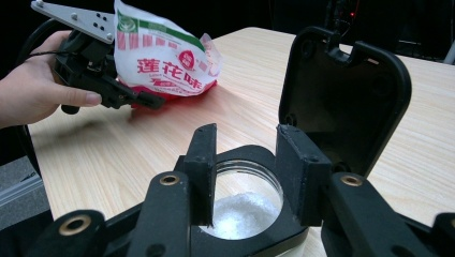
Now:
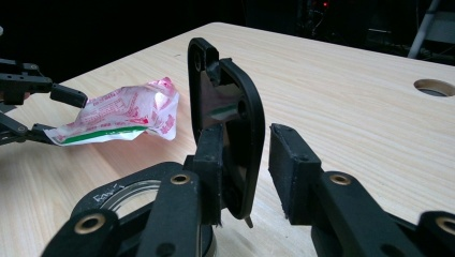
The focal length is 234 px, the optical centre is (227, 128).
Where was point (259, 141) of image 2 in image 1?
[398, 113]
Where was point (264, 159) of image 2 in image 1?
hidden
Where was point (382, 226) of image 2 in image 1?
on the gripper
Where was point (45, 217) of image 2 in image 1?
[113, 196]
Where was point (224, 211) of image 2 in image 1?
hidden
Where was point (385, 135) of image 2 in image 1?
[442, 139]
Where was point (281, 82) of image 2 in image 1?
hidden
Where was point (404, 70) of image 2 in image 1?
[454, 77]
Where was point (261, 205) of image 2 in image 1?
hidden
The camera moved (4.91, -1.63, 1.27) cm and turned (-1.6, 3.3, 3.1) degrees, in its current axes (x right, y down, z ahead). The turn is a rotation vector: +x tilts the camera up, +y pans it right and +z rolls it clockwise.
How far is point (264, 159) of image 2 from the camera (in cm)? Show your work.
Match in image 1: hidden, so can't triangulate
Estimated depth: about 26.1 cm
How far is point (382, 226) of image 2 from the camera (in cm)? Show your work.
Match in image 1: it moves with the camera, so can't triangulate
Estimated depth: about 5.2 cm
